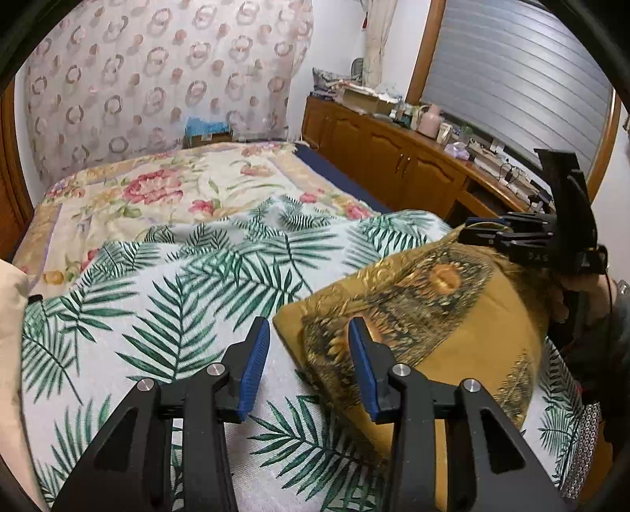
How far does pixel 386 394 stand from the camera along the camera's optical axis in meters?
0.072

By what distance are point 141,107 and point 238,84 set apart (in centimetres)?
72.7

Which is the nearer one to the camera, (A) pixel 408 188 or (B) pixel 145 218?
(B) pixel 145 218

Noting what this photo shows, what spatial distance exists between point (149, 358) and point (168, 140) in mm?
1843

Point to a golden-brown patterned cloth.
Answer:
(433, 315)

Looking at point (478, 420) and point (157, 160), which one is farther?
point (157, 160)

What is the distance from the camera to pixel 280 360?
15.2 centimetres

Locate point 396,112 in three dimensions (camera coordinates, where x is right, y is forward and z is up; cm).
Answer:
(62.8, 144.8, 110.9)

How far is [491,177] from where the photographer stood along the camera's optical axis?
110.1cm

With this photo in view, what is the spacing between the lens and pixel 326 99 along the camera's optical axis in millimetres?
1663

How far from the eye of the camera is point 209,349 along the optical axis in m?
0.145

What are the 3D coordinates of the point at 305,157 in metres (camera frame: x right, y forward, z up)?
(-0.020, 1.162, 0.548)

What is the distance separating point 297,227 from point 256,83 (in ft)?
5.137

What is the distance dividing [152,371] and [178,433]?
0.044 metres

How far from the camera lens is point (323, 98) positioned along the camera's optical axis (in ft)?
5.492

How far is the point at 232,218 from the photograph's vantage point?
56.2 centimetres

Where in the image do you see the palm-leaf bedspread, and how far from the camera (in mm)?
(177,299), 165 mm

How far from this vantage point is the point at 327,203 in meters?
0.851

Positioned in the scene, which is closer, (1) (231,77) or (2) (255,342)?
(2) (255,342)

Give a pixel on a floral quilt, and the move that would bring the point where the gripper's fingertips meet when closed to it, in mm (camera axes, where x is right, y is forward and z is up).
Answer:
[158,189], offset (-540, 592, 306)

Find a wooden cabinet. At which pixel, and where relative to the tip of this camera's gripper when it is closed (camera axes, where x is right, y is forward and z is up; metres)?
(394,158), offset (0.516, 1.203, 0.691)
